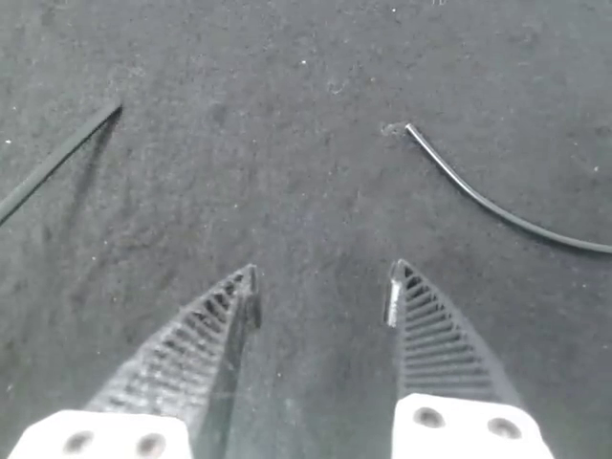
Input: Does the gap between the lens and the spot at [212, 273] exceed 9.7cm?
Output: yes
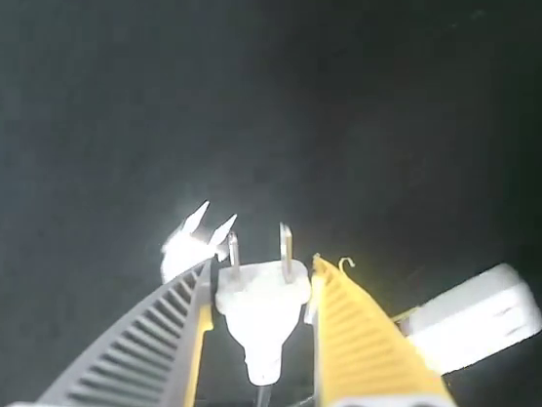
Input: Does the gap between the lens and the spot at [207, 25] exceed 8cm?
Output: yes
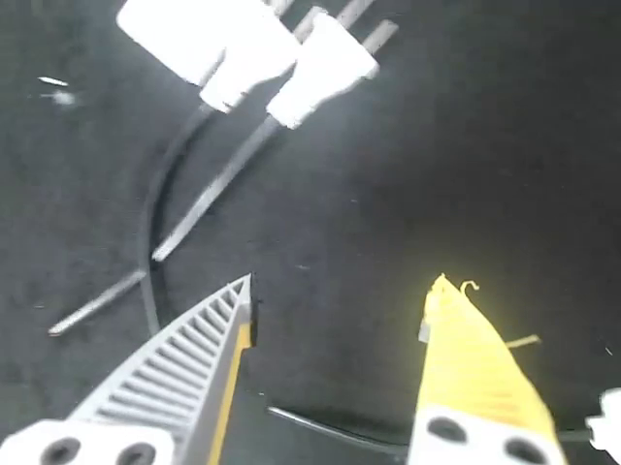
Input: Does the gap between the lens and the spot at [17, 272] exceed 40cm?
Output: no
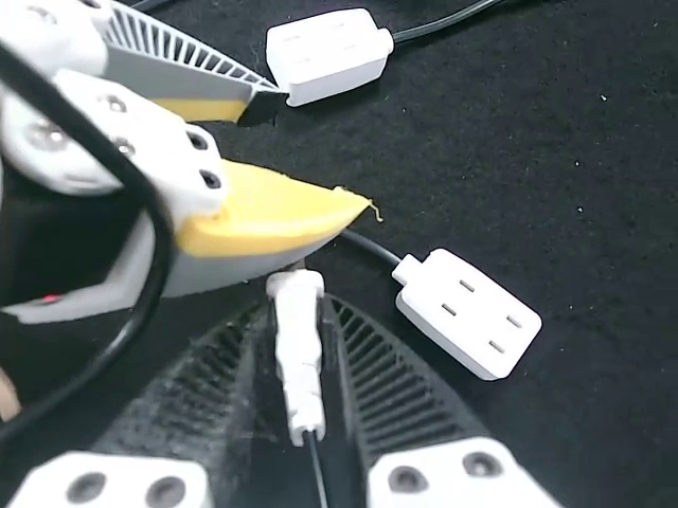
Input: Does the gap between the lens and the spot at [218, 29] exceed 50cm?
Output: no
